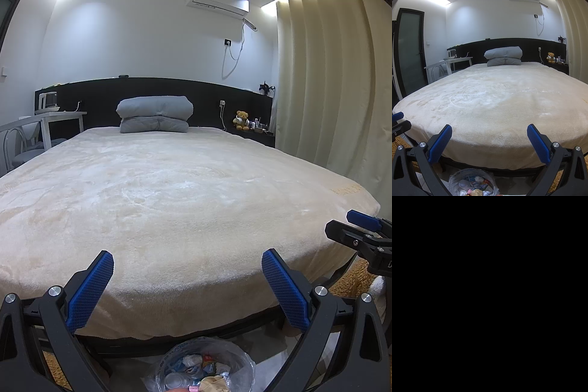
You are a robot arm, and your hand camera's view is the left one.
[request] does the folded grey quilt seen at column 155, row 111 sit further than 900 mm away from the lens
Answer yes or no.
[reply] Yes
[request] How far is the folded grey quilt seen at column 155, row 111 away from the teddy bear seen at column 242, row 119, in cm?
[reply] Approximately 116.7 cm
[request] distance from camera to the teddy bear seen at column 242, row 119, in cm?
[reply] Approximately 215.3 cm
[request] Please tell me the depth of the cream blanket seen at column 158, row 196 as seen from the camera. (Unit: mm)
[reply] Approximately 365 mm
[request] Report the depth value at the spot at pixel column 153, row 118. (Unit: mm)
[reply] Approximately 1520 mm
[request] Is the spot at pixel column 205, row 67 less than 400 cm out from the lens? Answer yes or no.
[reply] Yes
